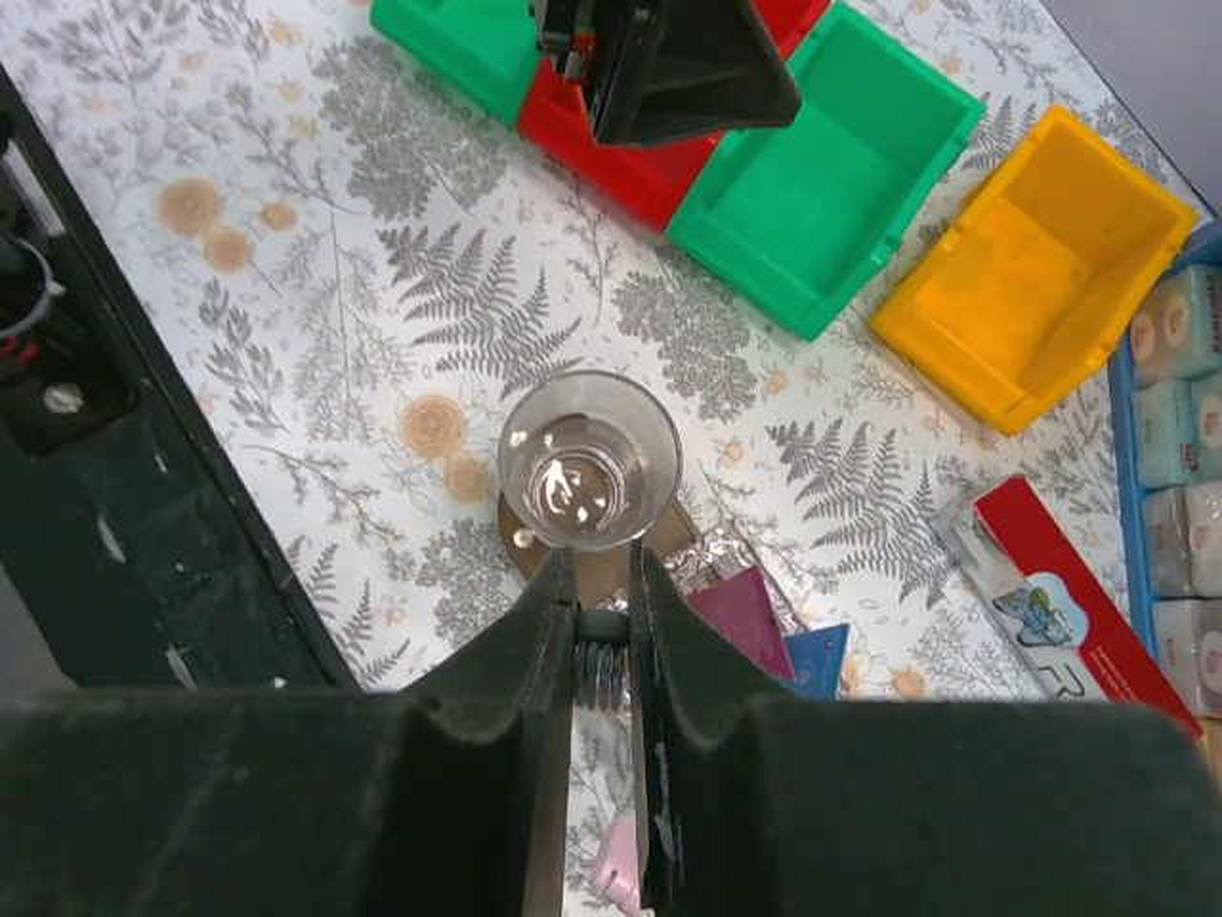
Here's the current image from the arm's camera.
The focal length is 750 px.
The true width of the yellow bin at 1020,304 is 12.0 centimeters.
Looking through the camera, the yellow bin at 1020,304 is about 53.3 centimeters away.
